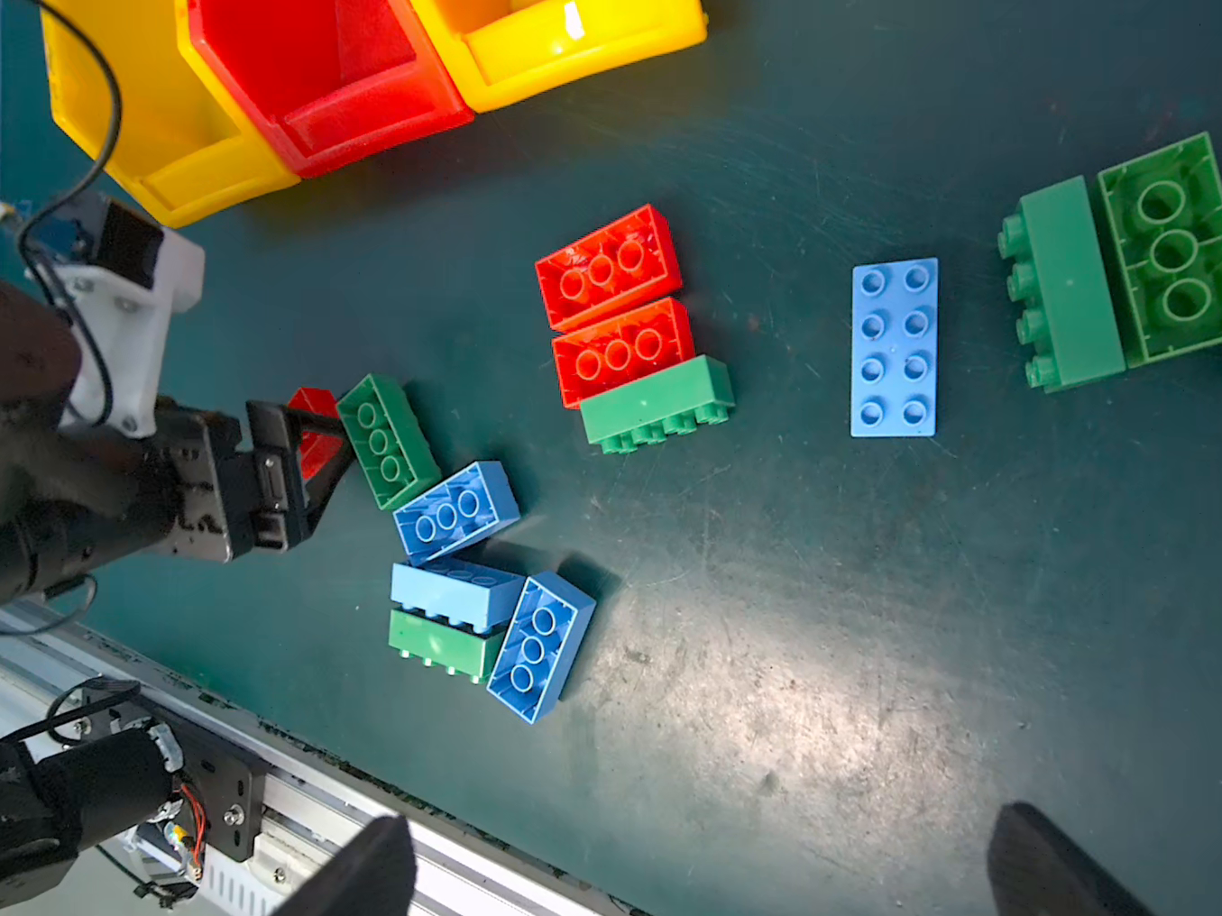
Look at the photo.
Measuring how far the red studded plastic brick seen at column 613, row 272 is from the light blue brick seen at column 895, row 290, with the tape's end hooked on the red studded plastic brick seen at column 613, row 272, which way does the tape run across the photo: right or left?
Right.
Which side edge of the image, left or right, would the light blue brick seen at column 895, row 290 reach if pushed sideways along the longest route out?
Left.
